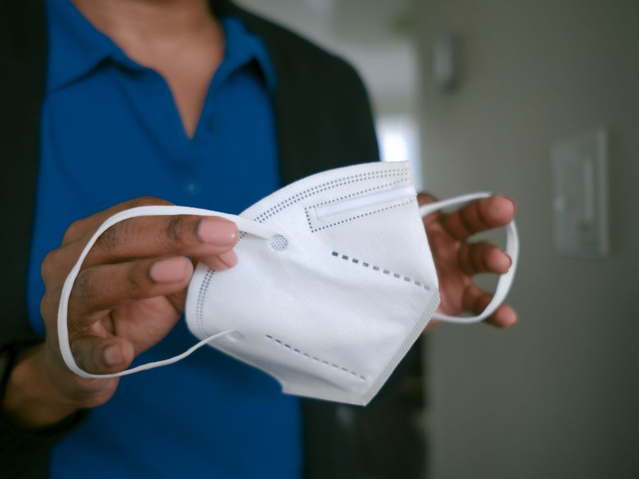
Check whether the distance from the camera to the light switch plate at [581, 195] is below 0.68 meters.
Yes.
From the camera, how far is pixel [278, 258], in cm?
39.7 centimeters from the camera.
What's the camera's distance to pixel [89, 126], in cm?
About 56.5 centimeters.
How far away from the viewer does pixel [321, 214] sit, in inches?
That's 15.7 inches.
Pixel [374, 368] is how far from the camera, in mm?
Around 452 millimeters.
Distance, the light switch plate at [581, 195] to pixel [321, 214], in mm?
Roughly 279 millimeters.
